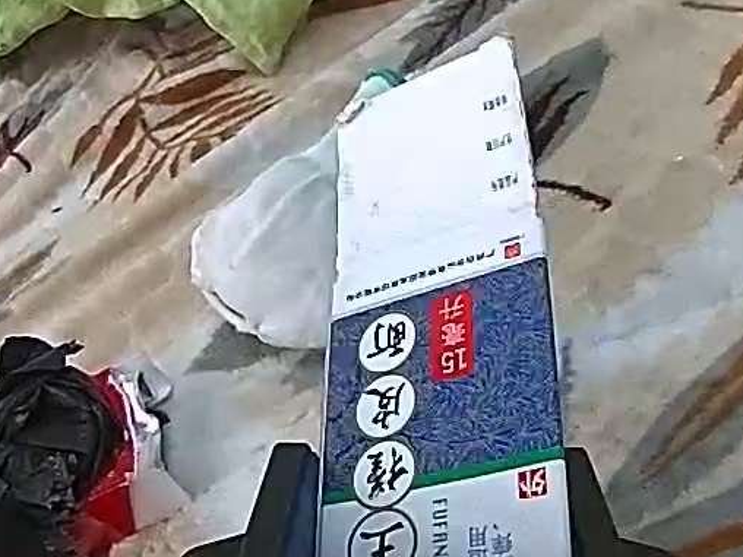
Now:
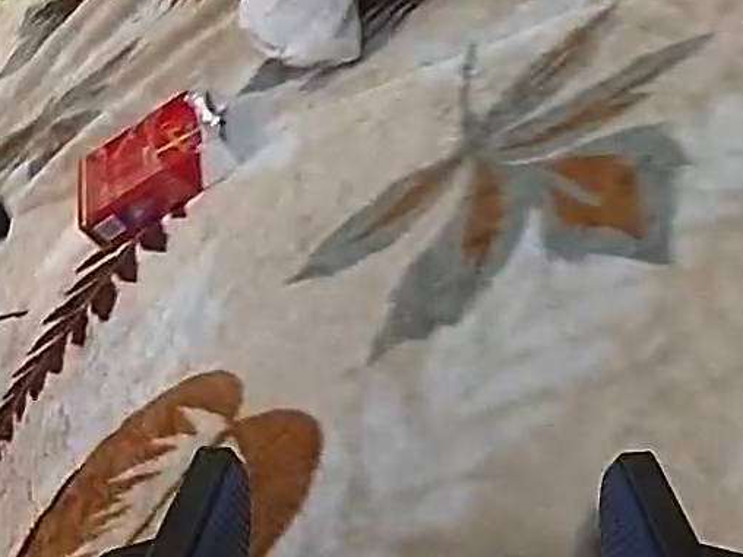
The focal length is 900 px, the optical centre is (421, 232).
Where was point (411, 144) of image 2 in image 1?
hidden
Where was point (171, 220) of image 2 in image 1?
out of view
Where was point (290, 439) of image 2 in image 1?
out of view
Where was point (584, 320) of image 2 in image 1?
out of view
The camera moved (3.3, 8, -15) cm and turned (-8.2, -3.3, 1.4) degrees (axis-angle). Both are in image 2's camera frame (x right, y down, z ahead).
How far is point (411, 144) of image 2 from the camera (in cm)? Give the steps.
Match in image 1: hidden, so can't triangulate
Estimated depth ≈ 38.3 cm
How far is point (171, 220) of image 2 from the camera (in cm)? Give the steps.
Match in image 1: out of view, so can't triangulate
Estimated depth ≈ 43.2 cm
